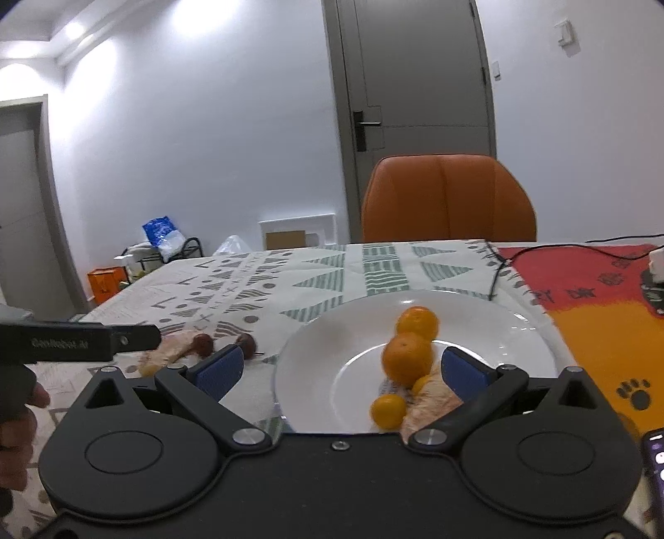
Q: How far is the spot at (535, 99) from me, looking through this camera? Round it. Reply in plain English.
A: 96 cm or so.
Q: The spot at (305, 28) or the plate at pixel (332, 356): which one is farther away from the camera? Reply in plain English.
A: The spot at (305, 28) is further.
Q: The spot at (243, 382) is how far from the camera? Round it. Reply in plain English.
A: About 26 cm from the camera.
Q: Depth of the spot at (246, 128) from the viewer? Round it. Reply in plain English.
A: I'd say 164 cm.
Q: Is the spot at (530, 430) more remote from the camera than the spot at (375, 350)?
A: No.
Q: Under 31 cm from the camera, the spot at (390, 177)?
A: No.
